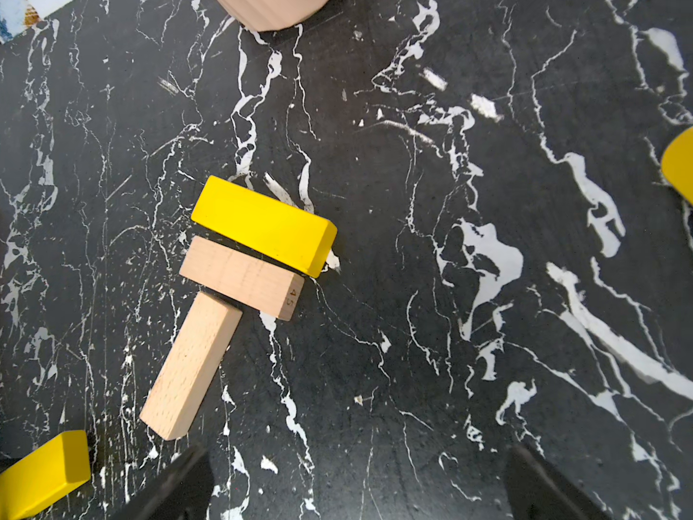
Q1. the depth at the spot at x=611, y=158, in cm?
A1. 15.6

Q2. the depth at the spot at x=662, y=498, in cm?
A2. 11.9

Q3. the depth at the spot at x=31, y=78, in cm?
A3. 34.0

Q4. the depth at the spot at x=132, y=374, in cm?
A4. 21.4

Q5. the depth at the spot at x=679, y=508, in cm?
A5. 11.7

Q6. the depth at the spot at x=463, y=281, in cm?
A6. 16.3

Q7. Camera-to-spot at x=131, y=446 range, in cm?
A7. 20.1

